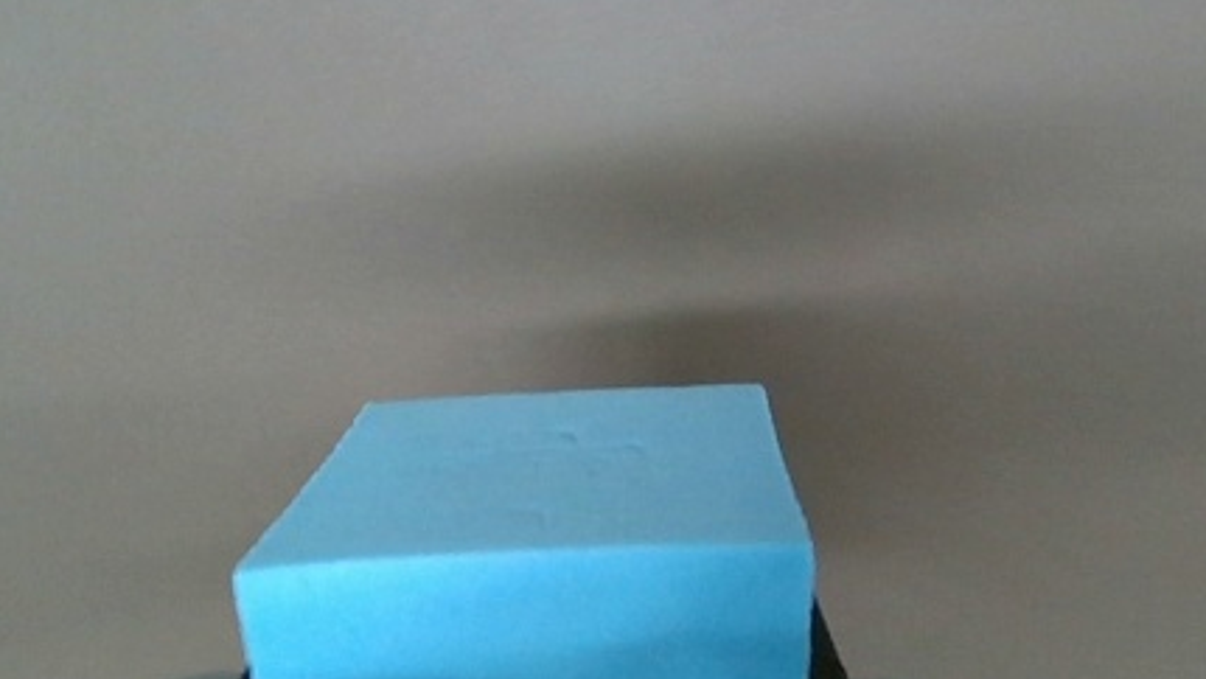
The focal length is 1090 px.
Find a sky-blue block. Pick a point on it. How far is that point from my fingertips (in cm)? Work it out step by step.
Where the fingertips would meet: pixel (563, 616), depth ≈ 16.4 cm
Sky-blue block: pixel (525, 613), depth ≈ 11.6 cm
Forward = object depth - fingertip depth = 11.6 - 16.4 = -4.8 cm
Right of the fingertips ≈ -0.1 cm
Down from the fingertips ≈ -1.9 cm
Total distance = √(forward² + right² + down²) = √((-4.8)² + (-0.1)² + (-1.9)²) = 5.2 cm
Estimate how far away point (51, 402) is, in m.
0.29
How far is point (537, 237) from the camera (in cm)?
27.0
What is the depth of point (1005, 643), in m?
0.28
